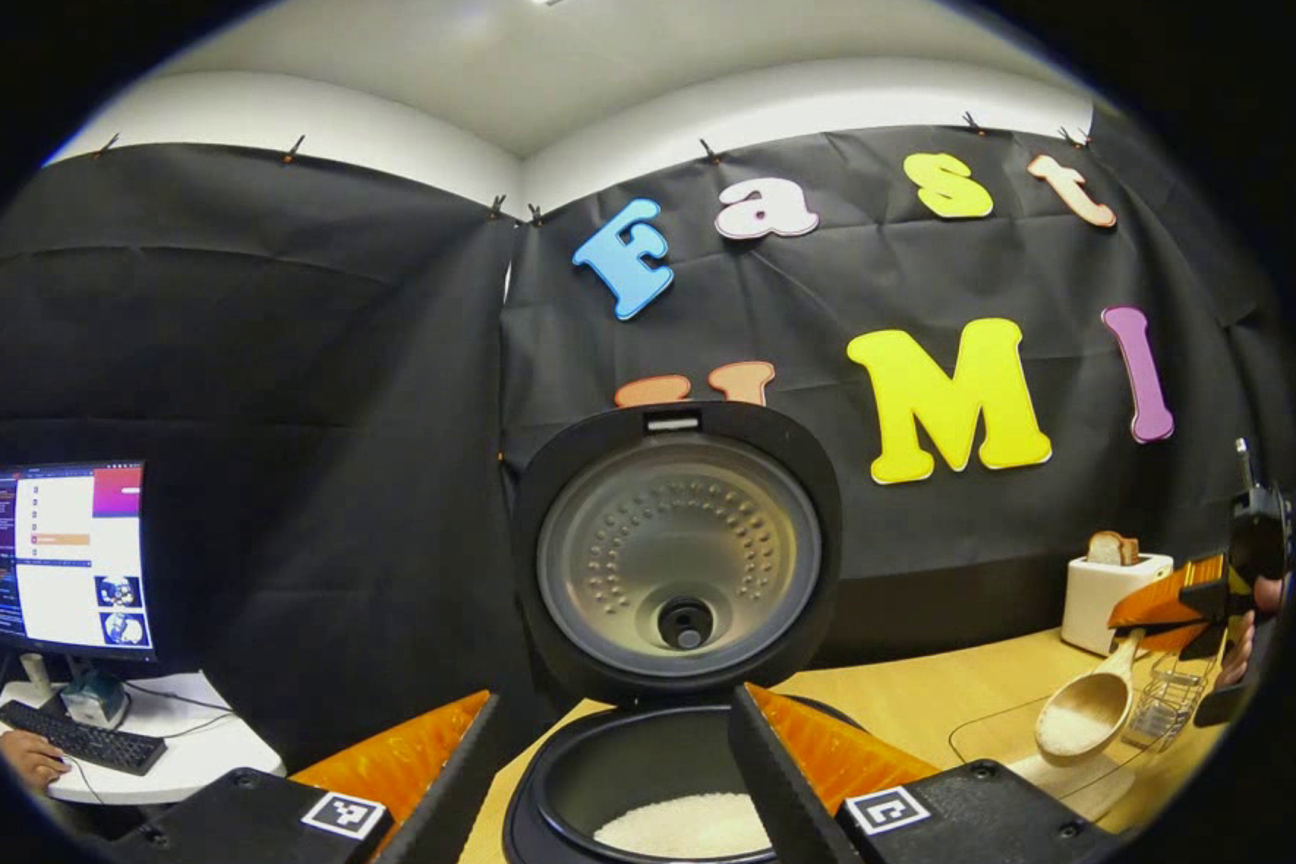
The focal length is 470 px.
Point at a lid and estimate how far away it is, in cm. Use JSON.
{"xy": [678, 555], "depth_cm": 31.1}
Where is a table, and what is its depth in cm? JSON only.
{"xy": [949, 694], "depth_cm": 46.4}
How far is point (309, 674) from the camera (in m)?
0.64
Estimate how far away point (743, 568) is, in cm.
31.1
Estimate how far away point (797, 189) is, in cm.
71.4
